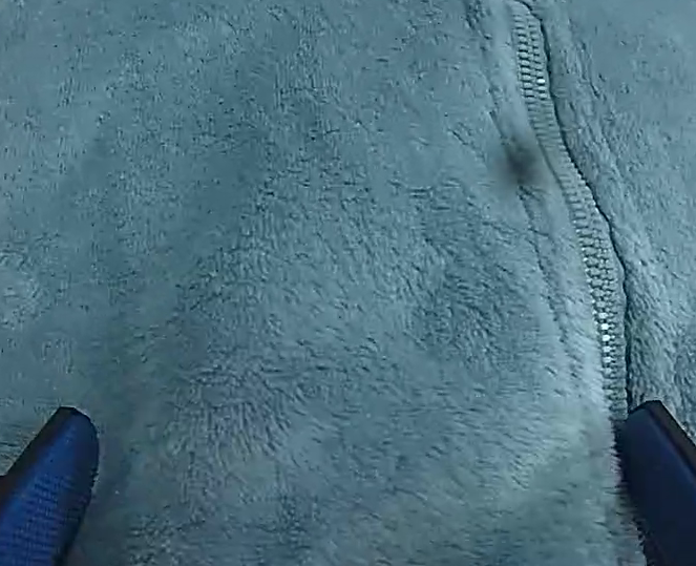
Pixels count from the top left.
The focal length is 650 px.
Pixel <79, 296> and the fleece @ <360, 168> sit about 5.7 cm from each other.
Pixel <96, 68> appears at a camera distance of 13.5 cm.
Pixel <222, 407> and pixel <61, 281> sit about 4.0 cm from each other.
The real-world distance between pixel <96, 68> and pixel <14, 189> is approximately 3.6 cm.
